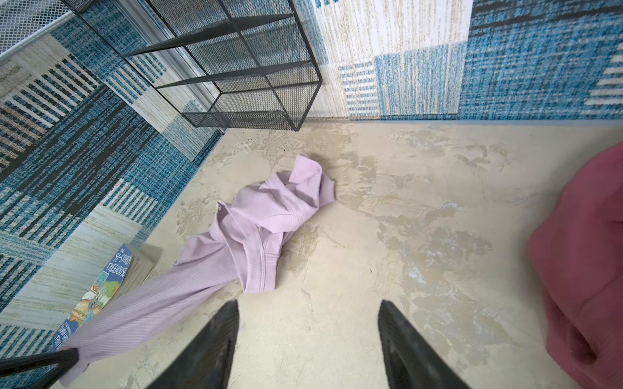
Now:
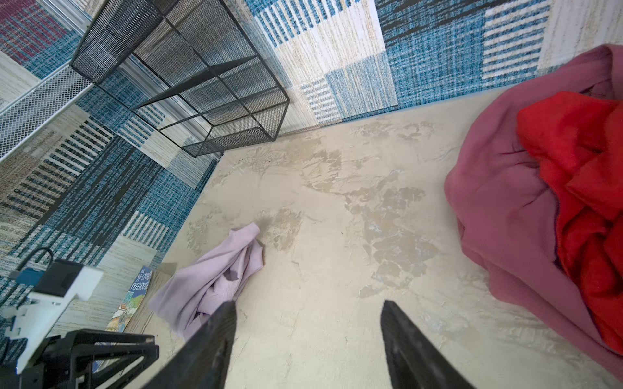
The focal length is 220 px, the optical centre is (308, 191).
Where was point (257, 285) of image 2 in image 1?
[255, 308]
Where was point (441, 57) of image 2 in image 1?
[540, 65]
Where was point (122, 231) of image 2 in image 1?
[102, 200]
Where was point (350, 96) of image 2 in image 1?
[399, 91]
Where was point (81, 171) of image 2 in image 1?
[54, 123]
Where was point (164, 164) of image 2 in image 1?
[160, 127]
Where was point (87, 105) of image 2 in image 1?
[66, 39]
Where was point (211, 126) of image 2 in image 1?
[220, 93]
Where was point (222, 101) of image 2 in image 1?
[236, 66]
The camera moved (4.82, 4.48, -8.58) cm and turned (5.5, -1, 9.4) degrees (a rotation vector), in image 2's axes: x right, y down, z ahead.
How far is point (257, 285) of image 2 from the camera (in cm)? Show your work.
In image 1: (255, 308)
Lens distortion: small, but non-square pixels can throw off triangulation
Depth by eye ~ 39.6 cm
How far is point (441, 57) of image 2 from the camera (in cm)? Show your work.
In image 1: (540, 65)
Lens distortion: small, but non-square pixels can throw off triangulation
Depth by eye ~ 37.9 cm
